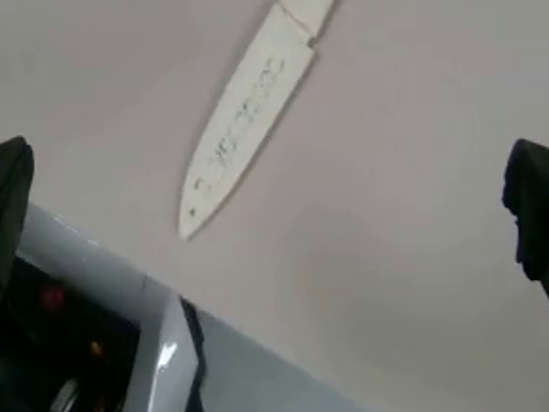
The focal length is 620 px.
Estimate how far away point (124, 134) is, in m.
0.309
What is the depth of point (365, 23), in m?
0.300
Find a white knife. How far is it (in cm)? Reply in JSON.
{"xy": [264, 81], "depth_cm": 29.5}
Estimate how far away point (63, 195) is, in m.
0.312
